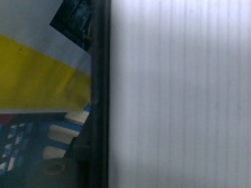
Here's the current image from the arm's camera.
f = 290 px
please estimate depth for point x=30, y=13
Reply in plain English.
=> Somewhere near 13.6 cm.
please estimate depth for the thick black book at x=203, y=93
Reply in plain English.
=> Somewhere near 5.8 cm.
please estimate depth for point x=29, y=152
Reply in plain English.
=> Somewhere near 30.5 cm.
please estimate depth for point x=109, y=56
Reply in plain English.
=> Somewhere near 6.1 cm.
